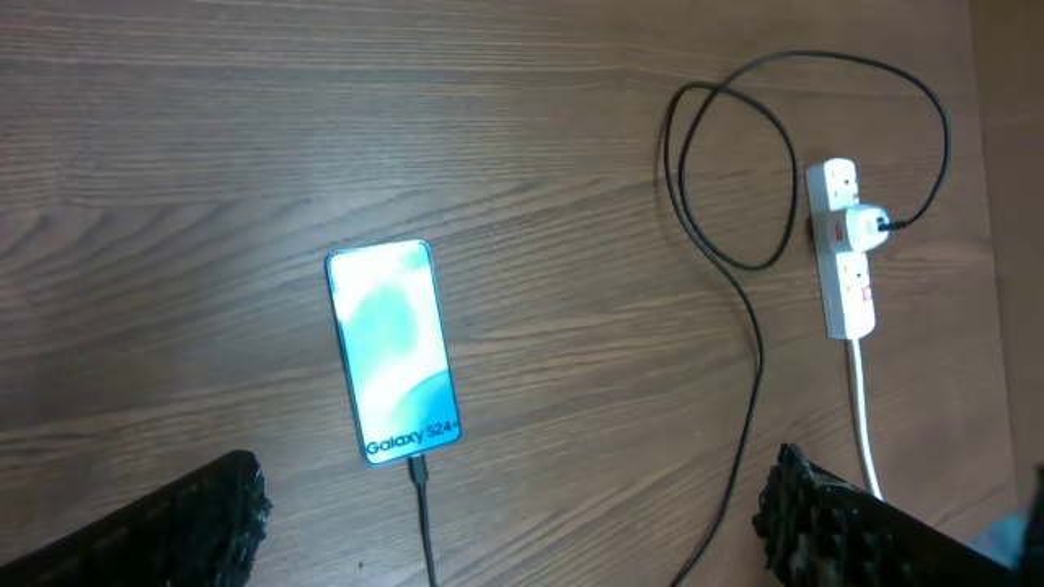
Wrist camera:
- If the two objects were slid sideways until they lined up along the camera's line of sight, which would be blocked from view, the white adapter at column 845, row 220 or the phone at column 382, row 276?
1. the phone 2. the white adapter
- 2.
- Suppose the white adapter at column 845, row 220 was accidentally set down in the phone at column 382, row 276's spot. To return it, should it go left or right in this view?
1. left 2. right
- 2.
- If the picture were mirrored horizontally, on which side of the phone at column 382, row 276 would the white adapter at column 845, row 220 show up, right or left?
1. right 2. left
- 2.
